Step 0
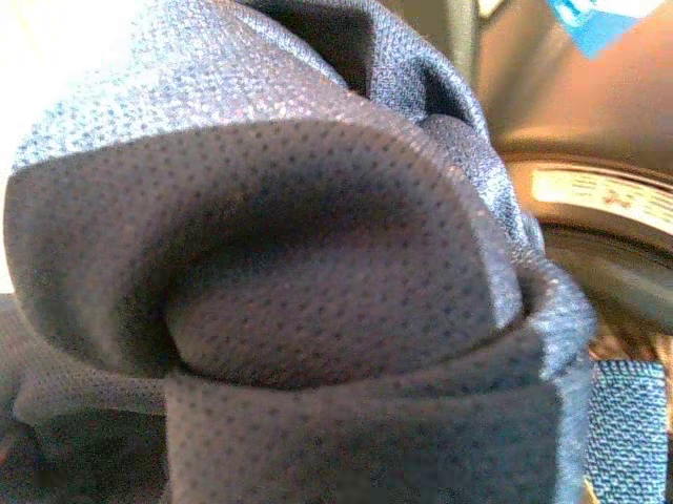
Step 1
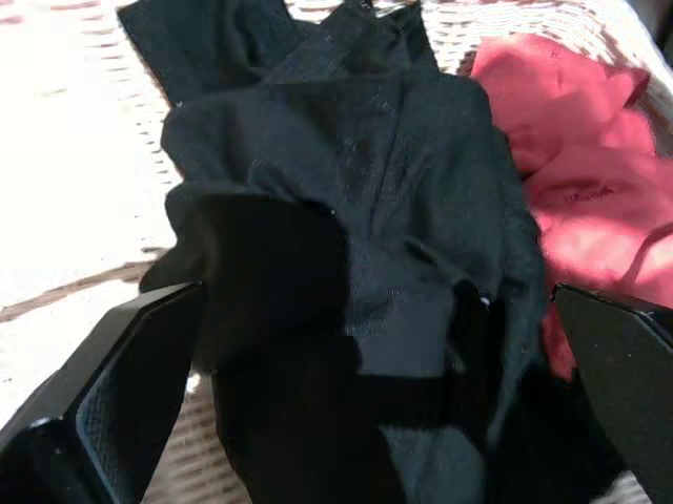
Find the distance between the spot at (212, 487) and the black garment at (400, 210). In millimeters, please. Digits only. 130
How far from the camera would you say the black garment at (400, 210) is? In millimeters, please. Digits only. 165
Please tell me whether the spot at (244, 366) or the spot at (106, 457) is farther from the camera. spot at (244, 366)
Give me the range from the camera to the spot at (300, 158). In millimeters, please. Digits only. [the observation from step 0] 62
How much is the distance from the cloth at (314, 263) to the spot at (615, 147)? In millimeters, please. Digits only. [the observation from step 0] 244
